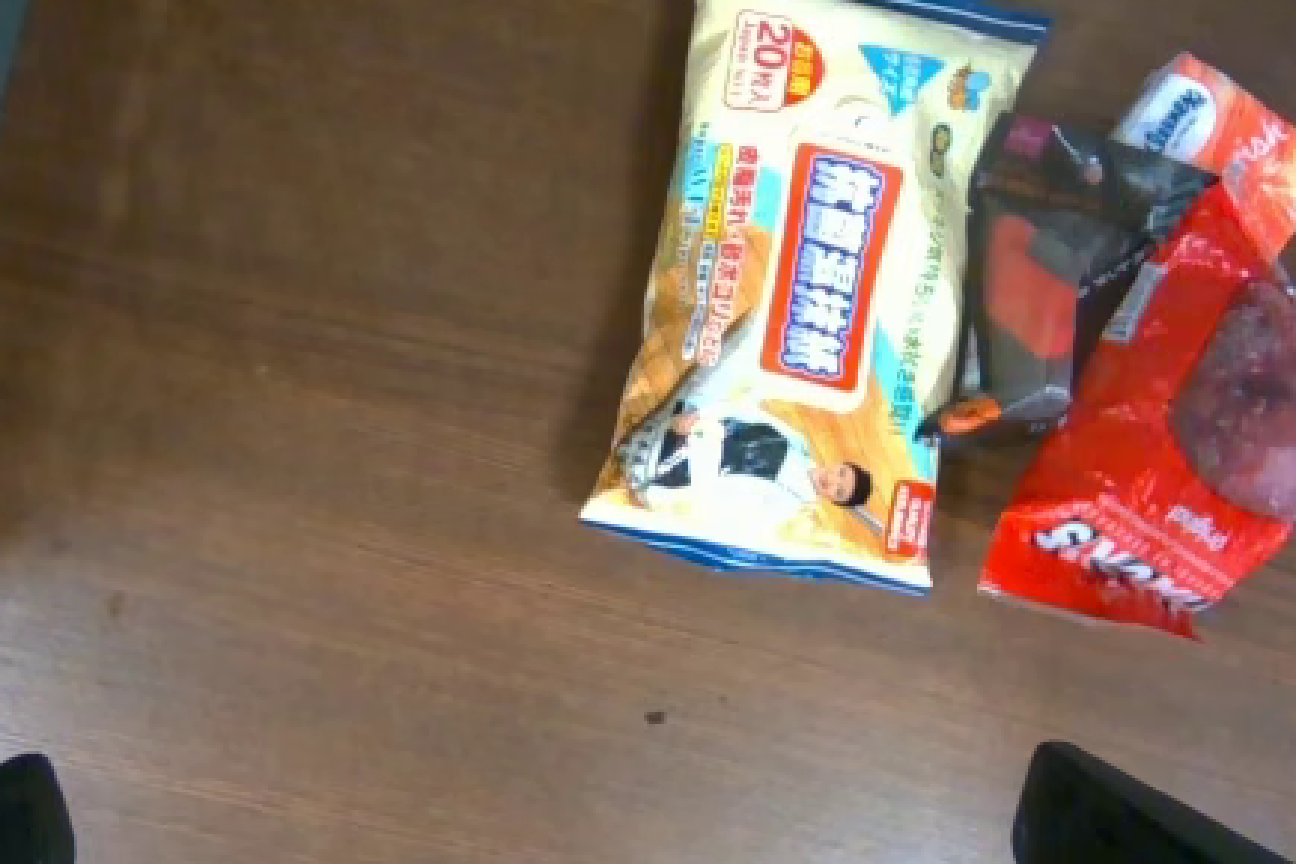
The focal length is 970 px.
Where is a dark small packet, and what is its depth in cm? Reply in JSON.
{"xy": [1080, 201], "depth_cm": 35.8}
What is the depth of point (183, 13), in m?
0.38
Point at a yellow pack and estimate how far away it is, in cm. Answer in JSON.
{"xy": [770, 475], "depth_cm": 34.9}
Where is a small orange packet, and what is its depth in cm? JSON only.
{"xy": [1199, 120], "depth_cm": 35.6}
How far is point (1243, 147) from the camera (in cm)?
35.6
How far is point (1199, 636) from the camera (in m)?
0.39
